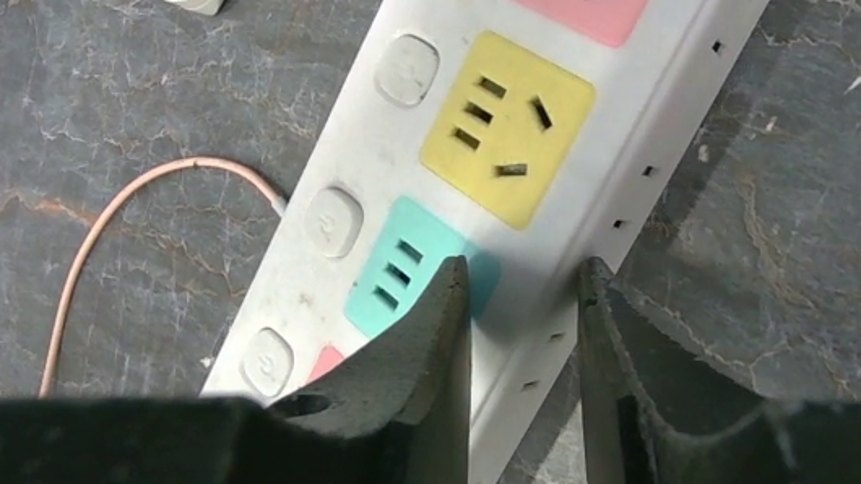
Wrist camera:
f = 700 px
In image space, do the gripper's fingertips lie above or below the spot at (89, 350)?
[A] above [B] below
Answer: A
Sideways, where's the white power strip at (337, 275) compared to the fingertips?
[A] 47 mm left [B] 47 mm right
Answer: A
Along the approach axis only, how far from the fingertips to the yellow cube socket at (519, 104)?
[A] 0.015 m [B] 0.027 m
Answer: B
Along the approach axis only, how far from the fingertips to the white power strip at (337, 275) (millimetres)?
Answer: 11 mm
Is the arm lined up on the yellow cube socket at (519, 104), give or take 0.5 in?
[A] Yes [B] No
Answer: B
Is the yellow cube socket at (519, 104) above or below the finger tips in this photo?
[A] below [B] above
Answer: B
